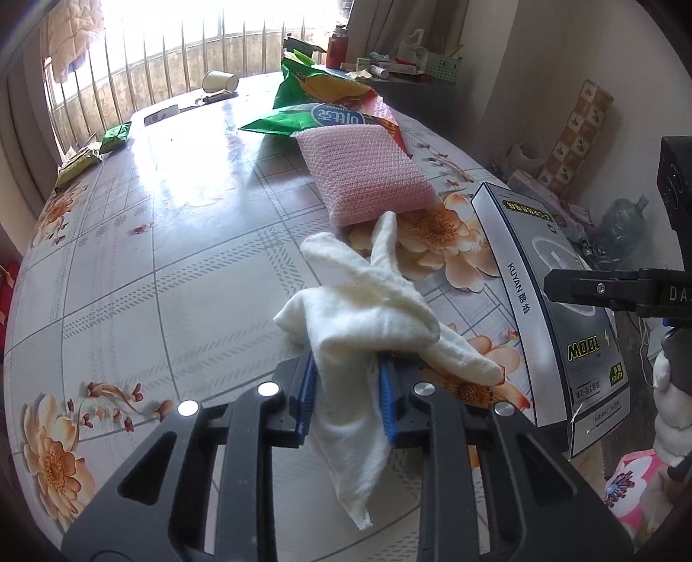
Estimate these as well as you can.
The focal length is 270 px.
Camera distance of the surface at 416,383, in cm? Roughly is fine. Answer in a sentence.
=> Relative to the camera, the surface at 416,383 sits at a depth of 8 cm.
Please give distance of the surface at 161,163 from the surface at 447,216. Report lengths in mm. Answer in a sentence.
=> Between the surface at 161,163 and the surface at 447,216, the distance is 303 mm.
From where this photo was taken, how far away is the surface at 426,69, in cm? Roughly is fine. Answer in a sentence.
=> The z-distance from the camera to the surface at 426,69 is 84 cm.
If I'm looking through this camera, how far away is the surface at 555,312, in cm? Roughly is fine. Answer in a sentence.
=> The range from the camera to the surface at 555,312 is 12 cm.
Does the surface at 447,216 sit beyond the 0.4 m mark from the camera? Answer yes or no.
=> No
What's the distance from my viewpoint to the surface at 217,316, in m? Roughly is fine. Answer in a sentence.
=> The surface at 217,316 appears at a camera distance of 0.13 m.
